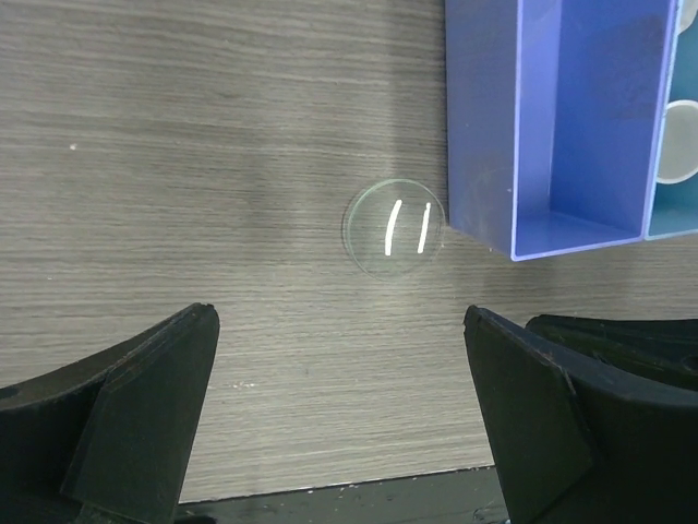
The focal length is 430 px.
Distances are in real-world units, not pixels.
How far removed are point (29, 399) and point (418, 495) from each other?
310mm

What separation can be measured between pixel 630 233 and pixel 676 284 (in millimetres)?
162

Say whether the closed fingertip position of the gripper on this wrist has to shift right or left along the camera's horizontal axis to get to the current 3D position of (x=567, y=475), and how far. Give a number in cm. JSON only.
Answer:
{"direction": "right", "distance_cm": 4.6}

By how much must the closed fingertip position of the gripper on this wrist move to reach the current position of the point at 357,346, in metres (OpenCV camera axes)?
(0.008, 0.034, 0.121)

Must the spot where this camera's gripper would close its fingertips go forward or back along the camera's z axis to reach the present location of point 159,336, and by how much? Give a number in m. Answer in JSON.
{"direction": "back", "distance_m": 0.040}

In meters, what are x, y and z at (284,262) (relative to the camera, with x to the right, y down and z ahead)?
(-0.037, -0.001, 0.243)

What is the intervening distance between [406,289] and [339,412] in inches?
3.63

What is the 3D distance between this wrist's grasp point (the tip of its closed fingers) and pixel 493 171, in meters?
0.109

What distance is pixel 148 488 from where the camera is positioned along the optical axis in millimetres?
98

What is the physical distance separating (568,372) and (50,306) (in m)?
0.239

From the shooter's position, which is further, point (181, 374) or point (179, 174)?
point (179, 174)

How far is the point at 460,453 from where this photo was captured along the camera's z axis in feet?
1.045

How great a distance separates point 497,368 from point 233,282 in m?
0.162

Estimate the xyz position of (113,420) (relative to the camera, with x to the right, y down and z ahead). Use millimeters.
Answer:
(-47, 31, 84)

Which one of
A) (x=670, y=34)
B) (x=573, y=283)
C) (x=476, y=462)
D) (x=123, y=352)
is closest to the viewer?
(x=123, y=352)

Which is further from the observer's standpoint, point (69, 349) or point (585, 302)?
point (585, 302)

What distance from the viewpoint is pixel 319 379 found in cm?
27.0

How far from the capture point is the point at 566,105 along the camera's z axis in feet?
0.809

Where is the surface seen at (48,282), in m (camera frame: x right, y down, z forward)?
(-0.153, 0.009, 0.215)

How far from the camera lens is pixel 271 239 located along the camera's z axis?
23.8 centimetres

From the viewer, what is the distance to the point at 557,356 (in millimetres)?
97

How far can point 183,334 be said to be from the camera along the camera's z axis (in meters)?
0.118

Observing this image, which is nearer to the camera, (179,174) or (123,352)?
(123,352)

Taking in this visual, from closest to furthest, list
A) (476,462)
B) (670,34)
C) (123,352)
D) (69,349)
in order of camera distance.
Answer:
(123,352) < (670,34) < (69,349) < (476,462)

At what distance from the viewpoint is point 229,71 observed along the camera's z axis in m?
0.210

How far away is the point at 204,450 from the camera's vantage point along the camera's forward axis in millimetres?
264

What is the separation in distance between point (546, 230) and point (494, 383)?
13.8 cm
